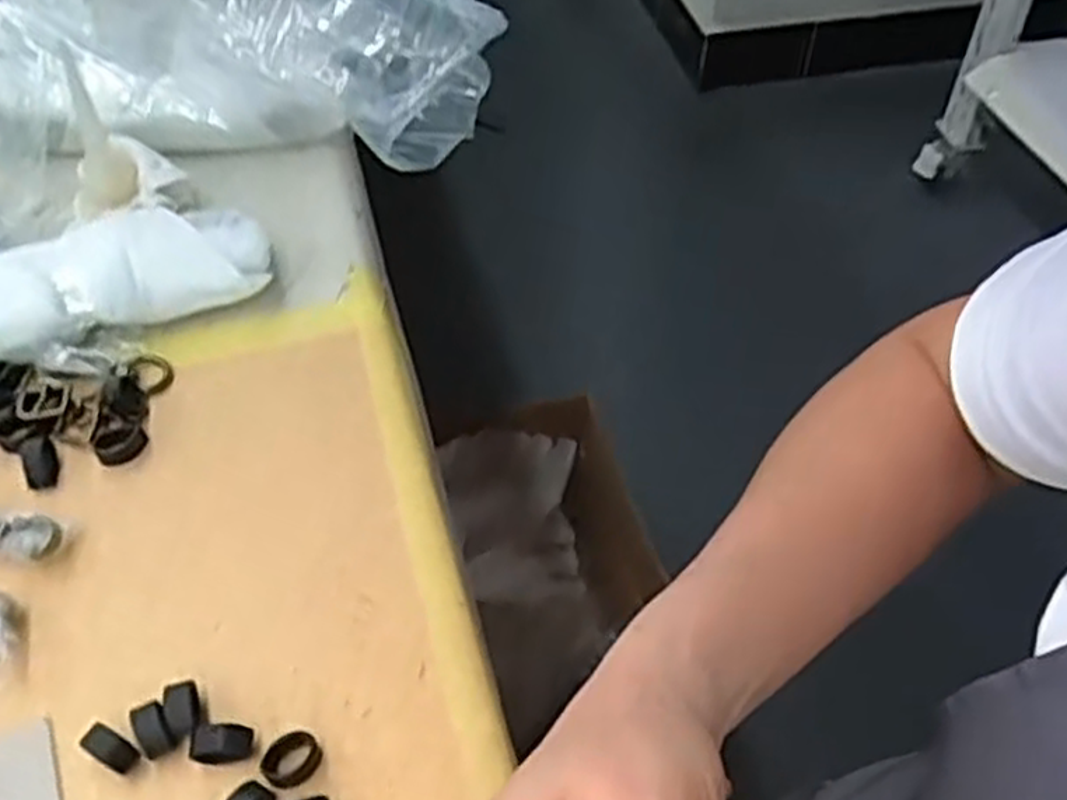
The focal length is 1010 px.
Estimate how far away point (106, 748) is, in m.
0.353
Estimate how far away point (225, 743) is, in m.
0.353
